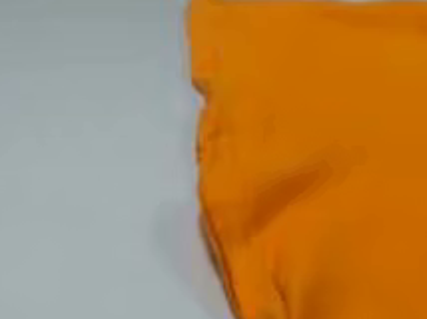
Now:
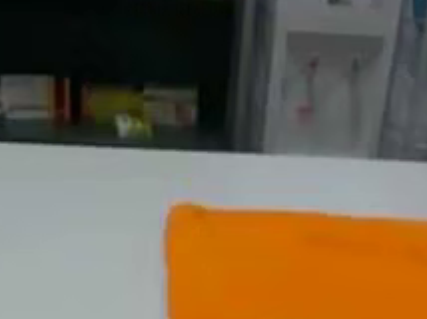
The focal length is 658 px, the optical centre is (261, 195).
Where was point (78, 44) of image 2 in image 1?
out of view
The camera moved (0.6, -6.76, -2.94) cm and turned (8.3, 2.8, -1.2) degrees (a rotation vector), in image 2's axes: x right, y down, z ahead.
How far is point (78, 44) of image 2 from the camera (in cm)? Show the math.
Match in image 1: out of view, so can't triangulate
Depth ≈ 180.8 cm
